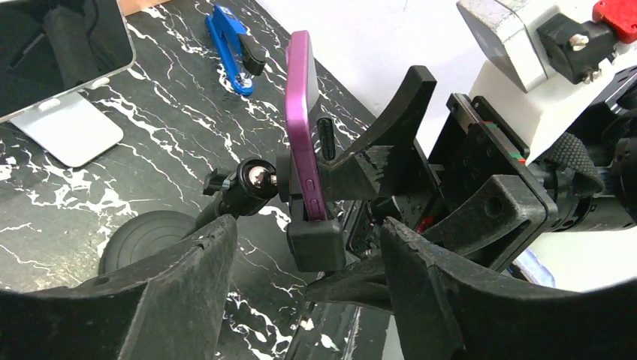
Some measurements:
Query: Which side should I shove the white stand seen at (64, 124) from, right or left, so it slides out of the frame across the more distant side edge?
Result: Left.
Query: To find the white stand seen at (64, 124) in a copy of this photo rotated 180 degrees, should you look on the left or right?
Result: Right.
